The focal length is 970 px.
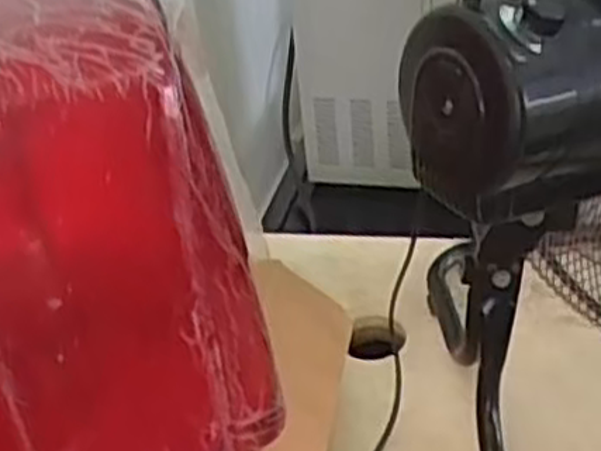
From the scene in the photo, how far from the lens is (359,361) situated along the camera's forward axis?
0.817m

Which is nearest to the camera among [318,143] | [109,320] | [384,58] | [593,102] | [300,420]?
[109,320]

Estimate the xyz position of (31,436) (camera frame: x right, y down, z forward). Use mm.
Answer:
(-143, 112, 525)

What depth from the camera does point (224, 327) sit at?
1.820 feet

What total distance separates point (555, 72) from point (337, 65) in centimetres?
66.3

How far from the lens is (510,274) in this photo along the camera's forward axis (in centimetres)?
66.7

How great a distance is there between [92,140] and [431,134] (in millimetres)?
202

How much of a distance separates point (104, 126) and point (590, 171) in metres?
0.301

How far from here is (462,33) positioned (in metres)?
0.530

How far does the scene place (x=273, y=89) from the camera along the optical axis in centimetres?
161.2

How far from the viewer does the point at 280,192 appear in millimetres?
1379

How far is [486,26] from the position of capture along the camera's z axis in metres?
0.520

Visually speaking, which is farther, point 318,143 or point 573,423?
point 318,143

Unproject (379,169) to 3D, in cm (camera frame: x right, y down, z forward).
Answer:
(10.7, -7.5, 130.2)

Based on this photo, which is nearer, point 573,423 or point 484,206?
point 484,206

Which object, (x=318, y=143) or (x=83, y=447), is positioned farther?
(x=318, y=143)

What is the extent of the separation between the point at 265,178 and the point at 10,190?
103.8 centimetres

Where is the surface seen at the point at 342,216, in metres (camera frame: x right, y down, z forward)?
(0.060, -0.013, 1.373)

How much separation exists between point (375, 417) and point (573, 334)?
18.9 centimetres

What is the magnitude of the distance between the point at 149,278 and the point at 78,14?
0.462 ft

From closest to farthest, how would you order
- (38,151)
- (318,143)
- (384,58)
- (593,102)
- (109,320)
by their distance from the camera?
1. (38,151)
2. (109,320)
3. (593,102)
4. (384,58)
5. (318,143)

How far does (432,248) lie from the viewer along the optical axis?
949mm

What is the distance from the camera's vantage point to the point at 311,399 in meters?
0.711
